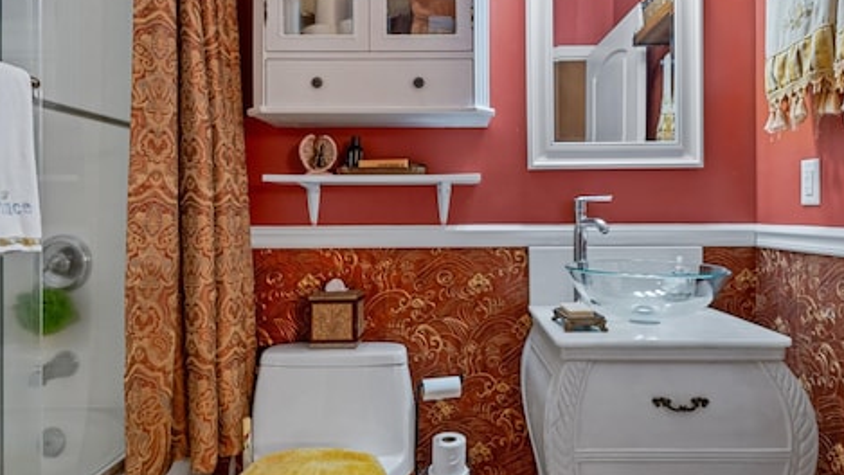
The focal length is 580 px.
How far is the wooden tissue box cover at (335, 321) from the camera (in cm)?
177.1
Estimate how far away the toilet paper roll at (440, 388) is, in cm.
174.4
